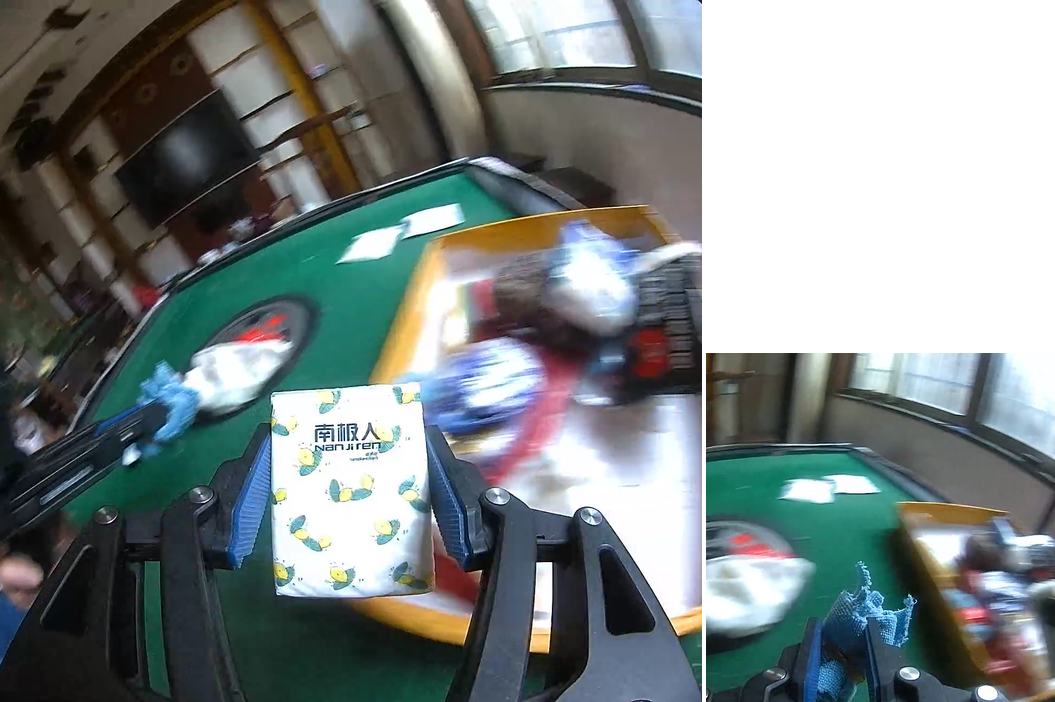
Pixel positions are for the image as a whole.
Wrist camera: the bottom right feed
The spot at pixel (1012, 385) appears at a camera distance of 1.06 meters.
Comparing how far the crumpled blue cloth at (861, 617) and the spot at pixel (736, 696) are from the camera, the nearer is the spot at pixel (736, 696).
The estimated distance from the crumpled blue cloth at (861, 617) to the spot at pixel (878, 356) is 2.27 meters.
